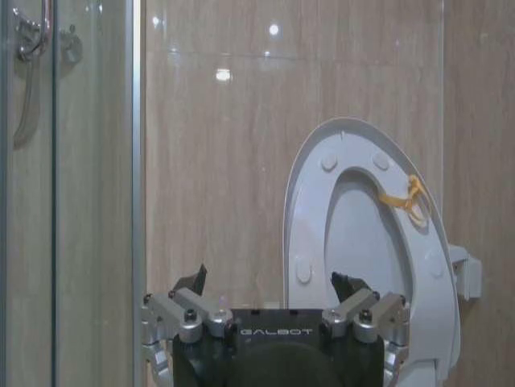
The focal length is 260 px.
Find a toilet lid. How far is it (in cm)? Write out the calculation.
Pixel: (339, 227)
Opposite edges: (283, 249), (447, 249)
Size in pixels = 447 - 283 = 164 px
Physical size ~ 35.8 cm
Depth = focal length * physical size / size in pixels = 260 * 35.8 / 164 = 56.8 cm
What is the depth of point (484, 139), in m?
0.781
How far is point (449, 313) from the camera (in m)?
0.541
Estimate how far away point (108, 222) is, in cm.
70.4
